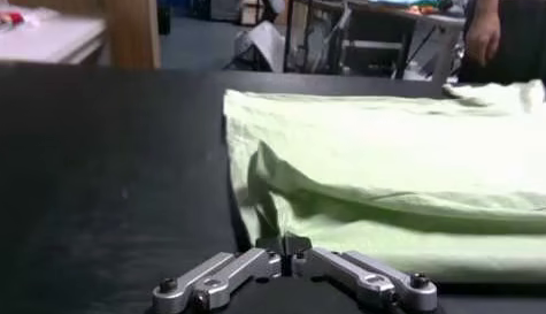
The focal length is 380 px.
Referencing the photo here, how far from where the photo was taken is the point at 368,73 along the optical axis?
12.847ft

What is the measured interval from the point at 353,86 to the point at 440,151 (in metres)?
0.224

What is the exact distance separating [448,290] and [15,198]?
30.1 centimetres

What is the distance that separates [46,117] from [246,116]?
0.209 metres

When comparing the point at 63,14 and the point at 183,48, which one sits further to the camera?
the point at 183,48

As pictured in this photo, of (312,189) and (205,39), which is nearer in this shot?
(312,189)

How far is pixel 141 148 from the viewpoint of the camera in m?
0.346

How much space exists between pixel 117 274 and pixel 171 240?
1.53 inches

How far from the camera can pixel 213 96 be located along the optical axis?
1.599 ft

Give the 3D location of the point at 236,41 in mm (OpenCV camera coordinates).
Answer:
(-399, -1241, 4060)

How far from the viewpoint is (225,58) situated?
4.056 metres

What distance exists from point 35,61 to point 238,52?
3468mm

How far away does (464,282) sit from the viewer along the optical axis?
0.251 meters

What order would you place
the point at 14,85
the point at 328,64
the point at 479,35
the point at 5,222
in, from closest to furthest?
the point at 5,222 → the point at 14,85 → the point at 479,35 → the point at 328,64

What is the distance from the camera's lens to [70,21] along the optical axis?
2.979ft

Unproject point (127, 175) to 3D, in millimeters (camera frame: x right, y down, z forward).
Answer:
(-119, 15, 305)

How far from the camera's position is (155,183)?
0.298m

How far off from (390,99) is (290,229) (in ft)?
1.034

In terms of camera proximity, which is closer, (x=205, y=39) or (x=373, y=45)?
(x=373, y=45)

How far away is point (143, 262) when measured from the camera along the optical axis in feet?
0.731

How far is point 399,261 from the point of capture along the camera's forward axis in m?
0.251

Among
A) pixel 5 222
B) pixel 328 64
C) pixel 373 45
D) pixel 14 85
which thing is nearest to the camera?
pixel 5 222

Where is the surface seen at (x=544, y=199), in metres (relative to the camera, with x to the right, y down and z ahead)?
(0.211, 0.033, 0.294)
